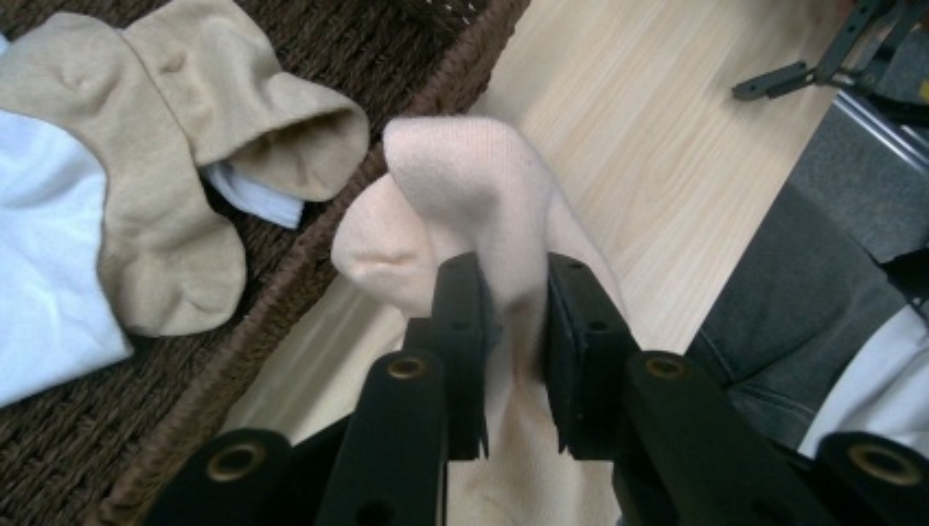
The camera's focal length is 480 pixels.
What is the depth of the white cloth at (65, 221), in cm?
21.1
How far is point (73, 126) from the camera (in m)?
0.209
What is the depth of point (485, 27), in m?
0.159
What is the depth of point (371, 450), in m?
0.055
